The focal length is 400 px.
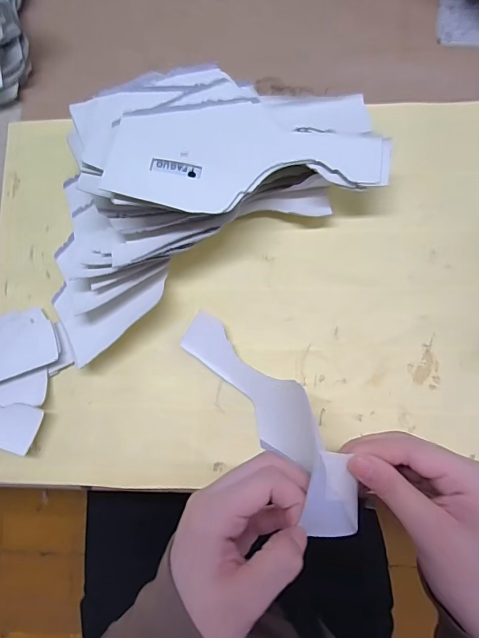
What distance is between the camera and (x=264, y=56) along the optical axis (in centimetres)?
35.9

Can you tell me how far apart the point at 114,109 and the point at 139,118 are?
24mm

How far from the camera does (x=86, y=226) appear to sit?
32.9 cm

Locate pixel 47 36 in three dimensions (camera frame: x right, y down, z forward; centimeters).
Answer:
(-17.6, -26.0, 36.9)

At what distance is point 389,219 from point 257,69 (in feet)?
0.58

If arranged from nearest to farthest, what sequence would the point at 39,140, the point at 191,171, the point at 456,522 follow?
the point at 456,522 < the point at 191,171 < the point at 39,140

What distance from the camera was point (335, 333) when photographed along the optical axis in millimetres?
321

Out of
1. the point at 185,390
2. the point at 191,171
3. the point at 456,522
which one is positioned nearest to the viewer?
the point at 456,522

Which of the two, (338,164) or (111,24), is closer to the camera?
(338,164)

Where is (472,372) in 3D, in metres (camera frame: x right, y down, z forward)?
(0.177, 0.041, 0.306)

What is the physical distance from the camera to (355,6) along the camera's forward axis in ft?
1.17

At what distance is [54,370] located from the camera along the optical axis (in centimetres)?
33.0

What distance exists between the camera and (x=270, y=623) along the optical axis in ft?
1.24

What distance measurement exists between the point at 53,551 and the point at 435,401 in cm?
107.8

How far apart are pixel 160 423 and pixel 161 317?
0.280 ft

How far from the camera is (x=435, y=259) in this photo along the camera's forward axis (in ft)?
1.04

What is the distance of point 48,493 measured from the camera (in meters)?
1.03

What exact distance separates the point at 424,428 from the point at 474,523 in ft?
0.30

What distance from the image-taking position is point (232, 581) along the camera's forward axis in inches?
7.82

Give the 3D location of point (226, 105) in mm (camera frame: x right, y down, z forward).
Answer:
(-9, -159, 299)

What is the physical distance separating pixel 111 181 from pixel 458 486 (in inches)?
11.09

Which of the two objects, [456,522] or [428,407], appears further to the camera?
[428,407]
